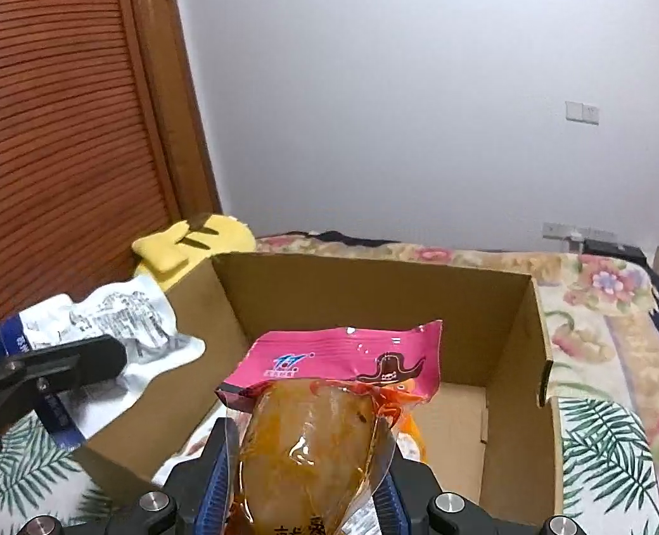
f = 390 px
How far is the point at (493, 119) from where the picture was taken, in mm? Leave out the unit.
1620
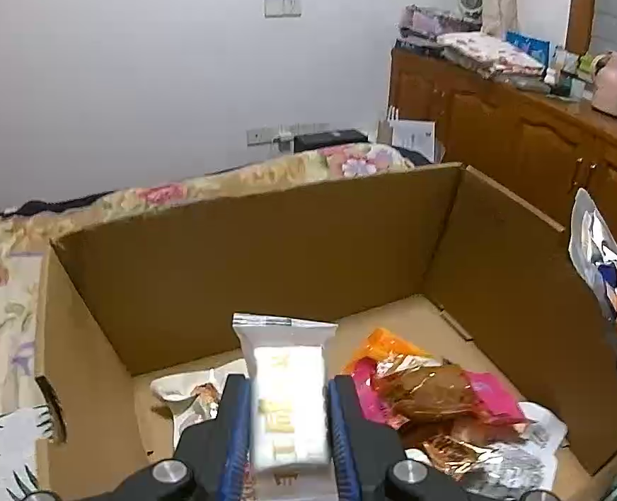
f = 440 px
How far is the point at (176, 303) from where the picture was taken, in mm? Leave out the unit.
277
